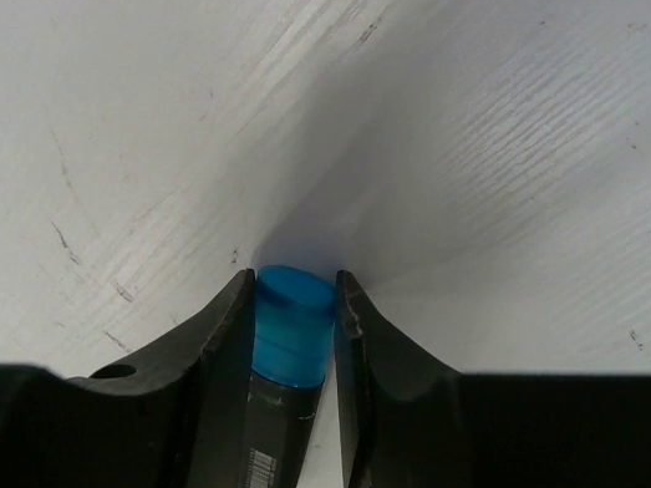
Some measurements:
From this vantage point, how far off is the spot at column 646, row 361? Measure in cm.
Around 14.6 centimeters.
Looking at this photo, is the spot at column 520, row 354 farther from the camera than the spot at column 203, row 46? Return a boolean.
true
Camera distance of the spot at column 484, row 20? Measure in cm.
11.1 centimeters.
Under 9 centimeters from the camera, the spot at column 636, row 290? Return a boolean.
false
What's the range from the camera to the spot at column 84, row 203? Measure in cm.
It's roughly 15.3 centimeters from the lens.
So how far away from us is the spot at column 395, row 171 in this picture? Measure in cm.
13.2 centimeters from the camera.
